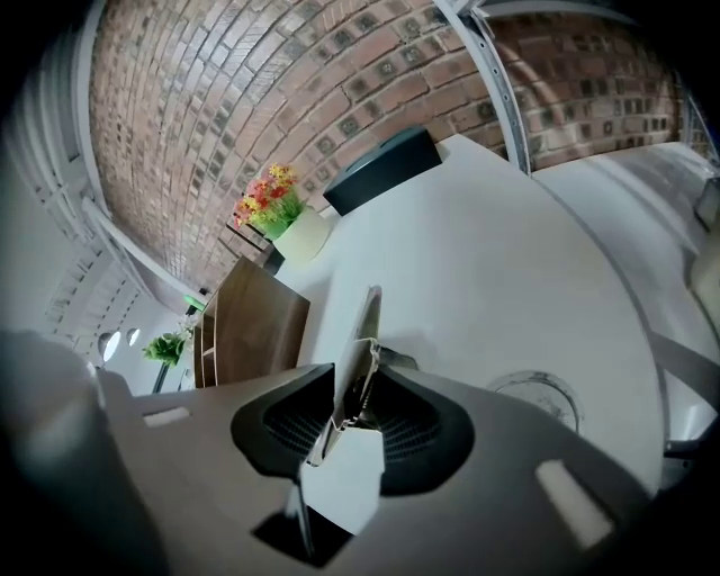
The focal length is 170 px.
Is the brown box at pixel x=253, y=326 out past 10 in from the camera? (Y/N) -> N
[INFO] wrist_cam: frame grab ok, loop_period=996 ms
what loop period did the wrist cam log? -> 996 ms
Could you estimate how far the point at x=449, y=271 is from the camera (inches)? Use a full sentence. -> From the viewpoint of this photo, the point at x=449, y=271 is 5.3 in away.
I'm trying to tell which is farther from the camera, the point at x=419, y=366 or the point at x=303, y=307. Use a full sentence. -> In terms of distance to the camera, between the point at x=419, y=366 and the point at x=303, y=307 the larger belongs to the point at x=303, y=307.
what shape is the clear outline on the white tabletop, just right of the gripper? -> round, like a ring
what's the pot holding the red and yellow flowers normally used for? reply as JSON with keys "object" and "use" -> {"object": "flower pot", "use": "holding plants or flowers"}
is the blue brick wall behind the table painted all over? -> the bricks are reddish-brown, not blue
